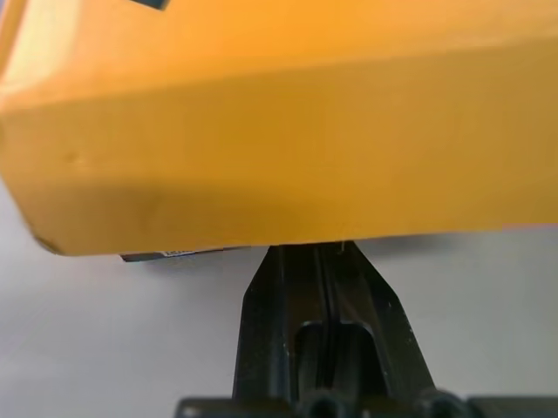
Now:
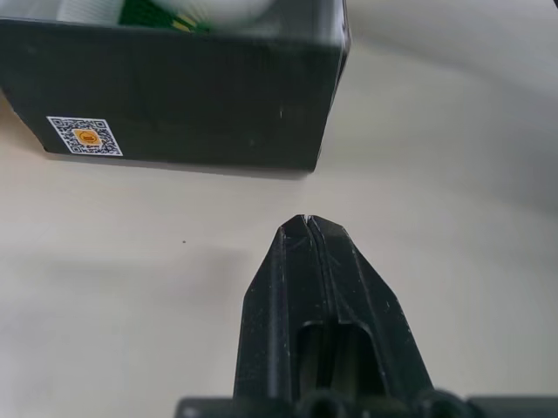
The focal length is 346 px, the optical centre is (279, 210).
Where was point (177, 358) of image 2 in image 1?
out of view
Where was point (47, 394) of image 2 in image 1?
out of view
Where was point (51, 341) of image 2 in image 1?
out of view
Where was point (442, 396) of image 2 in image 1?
on the gripper
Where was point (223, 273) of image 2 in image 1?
out of view
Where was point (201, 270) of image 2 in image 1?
out of view
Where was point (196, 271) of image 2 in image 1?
out of view
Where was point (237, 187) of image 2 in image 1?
hidden
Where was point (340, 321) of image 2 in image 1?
on the gripper
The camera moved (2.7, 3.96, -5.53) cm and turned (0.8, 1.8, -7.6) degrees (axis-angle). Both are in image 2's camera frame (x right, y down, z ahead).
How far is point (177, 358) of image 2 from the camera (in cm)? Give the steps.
Match in image 1: out of view, so can't triangulate
Depth by eye ≈ 12.2 cm
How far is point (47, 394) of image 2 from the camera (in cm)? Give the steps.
Match in image 1: out of view, so can't triangulate
Depth by eye ≈ 11.2 cm
